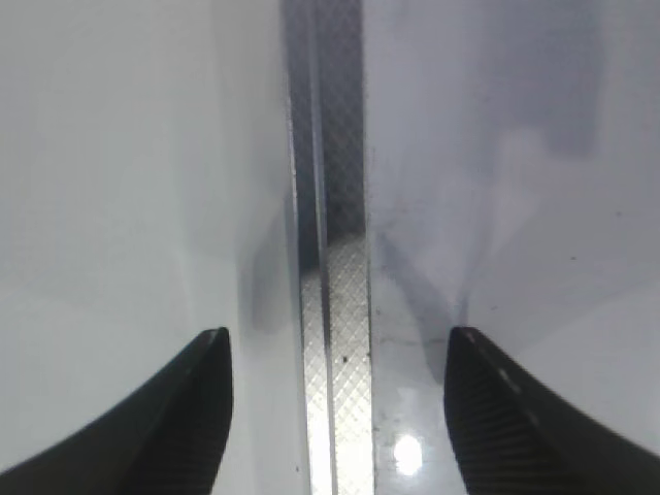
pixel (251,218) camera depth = 12.2 cm
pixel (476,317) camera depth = 12.5 cm
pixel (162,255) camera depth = 12.4 cm
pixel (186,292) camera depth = 12.7 cm
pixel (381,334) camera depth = 12.6 cm
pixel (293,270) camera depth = 12.5 cm
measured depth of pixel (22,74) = 11.4 cm
